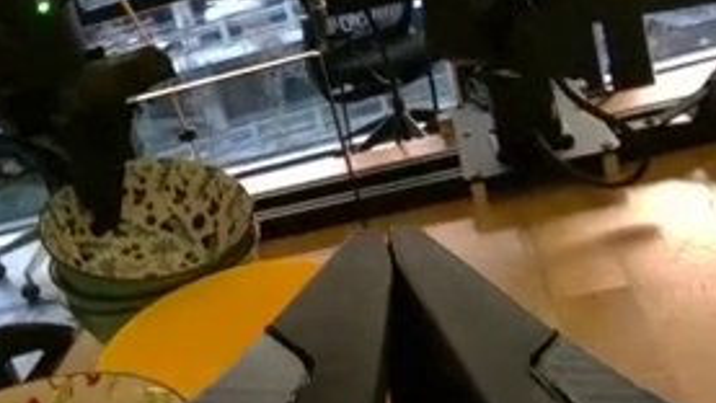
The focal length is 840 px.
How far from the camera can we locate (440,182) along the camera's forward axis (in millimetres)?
728

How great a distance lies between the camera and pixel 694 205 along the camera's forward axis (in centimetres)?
61.6

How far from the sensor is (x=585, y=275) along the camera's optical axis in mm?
567

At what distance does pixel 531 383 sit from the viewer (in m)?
0.066

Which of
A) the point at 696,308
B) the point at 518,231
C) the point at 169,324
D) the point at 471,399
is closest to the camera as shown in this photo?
the point at 471,399

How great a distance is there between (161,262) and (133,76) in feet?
0.359

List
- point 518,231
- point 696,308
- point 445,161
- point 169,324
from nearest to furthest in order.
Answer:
point 169,324 → point 696,308 → point 518,231 → point 445,161

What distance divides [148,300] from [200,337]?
45 millimetres

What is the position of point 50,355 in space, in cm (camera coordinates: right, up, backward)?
(-22.3, -11.0, -60.3)

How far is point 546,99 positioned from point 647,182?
0.345 ft

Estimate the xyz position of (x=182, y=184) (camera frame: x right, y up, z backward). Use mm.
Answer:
(-108, 11, -506)

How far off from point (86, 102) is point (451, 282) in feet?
1.390

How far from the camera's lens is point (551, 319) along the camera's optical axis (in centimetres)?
52.9

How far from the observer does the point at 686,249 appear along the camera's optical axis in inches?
22.20

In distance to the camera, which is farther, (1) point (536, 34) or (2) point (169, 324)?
(1) point (536, 34)

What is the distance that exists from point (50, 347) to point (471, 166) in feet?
1.209

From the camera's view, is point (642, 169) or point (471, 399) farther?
point (642, 169)

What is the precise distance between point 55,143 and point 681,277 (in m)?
0.391

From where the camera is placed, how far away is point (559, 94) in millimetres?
801

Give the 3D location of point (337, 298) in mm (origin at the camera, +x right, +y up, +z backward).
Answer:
(-2, -9, -81)

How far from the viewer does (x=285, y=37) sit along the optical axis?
329.3 cm

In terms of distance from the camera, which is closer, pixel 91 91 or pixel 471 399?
pixel 471 399

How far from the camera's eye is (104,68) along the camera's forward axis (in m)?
0.472
